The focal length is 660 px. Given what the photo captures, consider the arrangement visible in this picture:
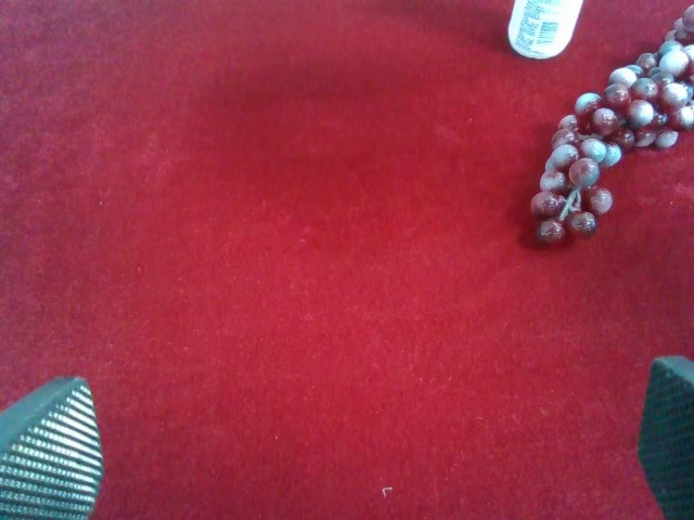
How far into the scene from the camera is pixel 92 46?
0.551 meters

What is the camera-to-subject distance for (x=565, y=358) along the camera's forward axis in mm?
402

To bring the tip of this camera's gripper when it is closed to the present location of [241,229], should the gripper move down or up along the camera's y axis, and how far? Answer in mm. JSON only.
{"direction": "up", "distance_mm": 50}

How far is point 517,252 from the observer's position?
0.445 metres

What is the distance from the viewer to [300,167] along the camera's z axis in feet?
1.584

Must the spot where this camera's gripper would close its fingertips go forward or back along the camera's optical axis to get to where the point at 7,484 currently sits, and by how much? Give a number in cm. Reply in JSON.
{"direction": "back", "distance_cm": 2.7}

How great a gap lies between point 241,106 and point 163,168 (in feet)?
0.270

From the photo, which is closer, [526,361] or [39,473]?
[39,473]

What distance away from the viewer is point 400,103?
1.717 ft

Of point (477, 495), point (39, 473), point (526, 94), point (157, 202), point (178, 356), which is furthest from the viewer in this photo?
point (526, 94)

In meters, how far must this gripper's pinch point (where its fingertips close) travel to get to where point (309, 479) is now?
0.255

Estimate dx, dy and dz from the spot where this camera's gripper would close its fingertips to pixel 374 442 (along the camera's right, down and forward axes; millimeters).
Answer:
(10, 73, 249)

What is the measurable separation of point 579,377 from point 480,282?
0.274ft

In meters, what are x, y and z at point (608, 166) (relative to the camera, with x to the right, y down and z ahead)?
(0.184, -0.068, 0.474)

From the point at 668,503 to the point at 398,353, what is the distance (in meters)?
0.290

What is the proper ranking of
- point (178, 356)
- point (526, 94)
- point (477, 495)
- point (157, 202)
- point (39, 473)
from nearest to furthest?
point (39, 473) < point (477, 495) < point (178, 356) < point (157, 202) < point (526, 94)

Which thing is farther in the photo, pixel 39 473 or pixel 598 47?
pixel 598 47

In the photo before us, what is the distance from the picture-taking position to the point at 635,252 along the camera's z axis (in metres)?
0.447

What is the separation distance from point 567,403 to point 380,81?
0.959ft

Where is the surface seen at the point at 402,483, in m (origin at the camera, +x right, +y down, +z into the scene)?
(0.028, 0.119, 0.357)

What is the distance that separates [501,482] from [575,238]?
0.176 metres

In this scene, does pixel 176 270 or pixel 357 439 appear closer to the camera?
pixel 357 439

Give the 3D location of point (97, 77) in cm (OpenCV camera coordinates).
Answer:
(-20.1, -14.6, 53.0)

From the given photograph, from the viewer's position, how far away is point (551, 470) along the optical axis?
1.191ft

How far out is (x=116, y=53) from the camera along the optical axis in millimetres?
547

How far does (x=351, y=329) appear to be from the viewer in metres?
0.408

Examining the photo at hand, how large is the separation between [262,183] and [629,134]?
0.264 meters
